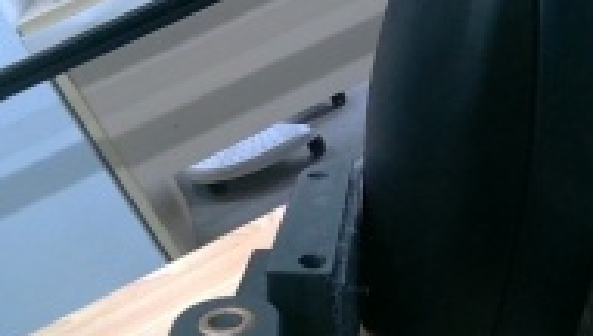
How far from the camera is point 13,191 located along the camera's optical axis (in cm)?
145.9

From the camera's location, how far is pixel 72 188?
1.48 metres

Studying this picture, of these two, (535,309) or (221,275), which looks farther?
(221,275)

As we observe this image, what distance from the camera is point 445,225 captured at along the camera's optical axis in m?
0.08

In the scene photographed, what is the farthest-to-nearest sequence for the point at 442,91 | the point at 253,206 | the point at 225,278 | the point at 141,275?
the point at 253,206 > the point at 141,275 > the point at 225,278 > the point at 442,91

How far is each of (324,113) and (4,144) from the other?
1134 millimetres

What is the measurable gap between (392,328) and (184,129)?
4.904ft

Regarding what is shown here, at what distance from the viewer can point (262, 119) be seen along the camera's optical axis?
5.287 ft

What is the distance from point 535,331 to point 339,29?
152.9cm

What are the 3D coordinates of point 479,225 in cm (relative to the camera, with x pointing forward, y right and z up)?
(7.5, 2.1, -0.7)

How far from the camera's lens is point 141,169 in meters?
1.56

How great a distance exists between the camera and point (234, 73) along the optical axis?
5.059 ft

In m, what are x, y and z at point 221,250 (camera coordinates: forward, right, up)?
(0.565, -0.059, -0.068)

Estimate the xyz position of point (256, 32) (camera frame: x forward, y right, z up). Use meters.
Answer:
(1.518, -0.084, 0.298)

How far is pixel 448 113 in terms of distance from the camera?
0.08m

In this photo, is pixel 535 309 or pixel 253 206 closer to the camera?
pixel 535 309

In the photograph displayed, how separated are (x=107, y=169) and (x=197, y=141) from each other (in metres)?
0.20

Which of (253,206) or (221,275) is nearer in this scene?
(221,275)

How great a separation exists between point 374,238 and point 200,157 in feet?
4.97

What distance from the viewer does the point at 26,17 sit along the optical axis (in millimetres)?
1406

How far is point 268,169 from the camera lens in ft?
6.98

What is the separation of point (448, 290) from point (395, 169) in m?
0.02

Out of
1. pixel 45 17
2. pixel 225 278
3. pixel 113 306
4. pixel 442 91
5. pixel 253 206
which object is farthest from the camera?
pixel 253 206
